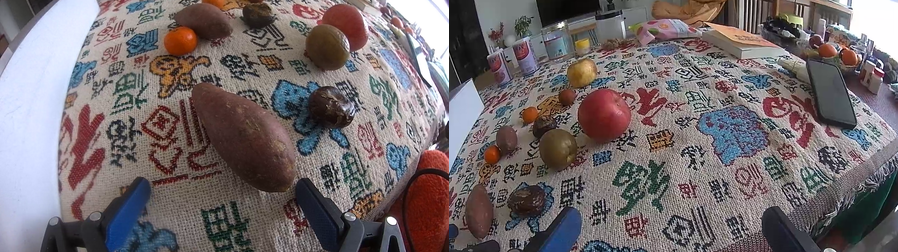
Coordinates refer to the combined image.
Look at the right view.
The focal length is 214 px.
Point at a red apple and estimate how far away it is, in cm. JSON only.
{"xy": [604, 114], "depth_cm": 23.4}
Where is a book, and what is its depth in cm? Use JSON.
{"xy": [740, 41], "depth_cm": 45.0}
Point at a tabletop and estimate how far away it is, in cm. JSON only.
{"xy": [702, 171], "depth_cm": 22.4}
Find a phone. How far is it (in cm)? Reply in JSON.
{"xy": [830, 92], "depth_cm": 28.5}
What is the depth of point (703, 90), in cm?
35.0
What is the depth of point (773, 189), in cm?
19.8
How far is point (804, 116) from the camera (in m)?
0.274
